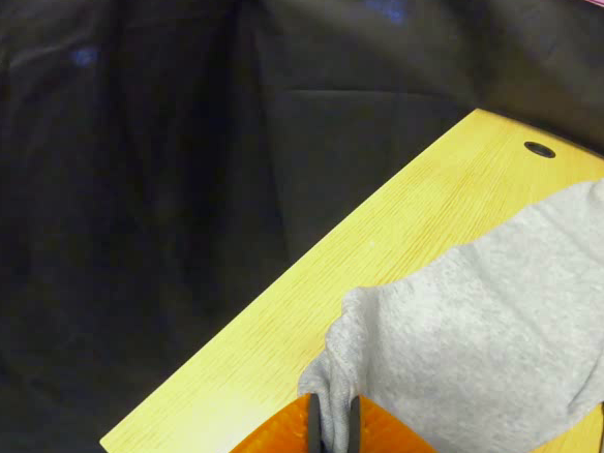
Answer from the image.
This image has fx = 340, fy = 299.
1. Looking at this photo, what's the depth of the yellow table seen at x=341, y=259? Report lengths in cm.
It's roughly 23.9 centimeters from the lens.
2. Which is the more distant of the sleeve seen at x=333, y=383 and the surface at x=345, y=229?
The surface at x=345, y=229.
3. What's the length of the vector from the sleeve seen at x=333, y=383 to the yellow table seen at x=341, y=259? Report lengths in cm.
~11.8 centimeters
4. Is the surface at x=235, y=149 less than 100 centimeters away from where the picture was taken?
Yes
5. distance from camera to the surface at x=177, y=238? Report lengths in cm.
That's 52.3 centimeters.
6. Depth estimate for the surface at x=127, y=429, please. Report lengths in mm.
That's 140 millimeters.
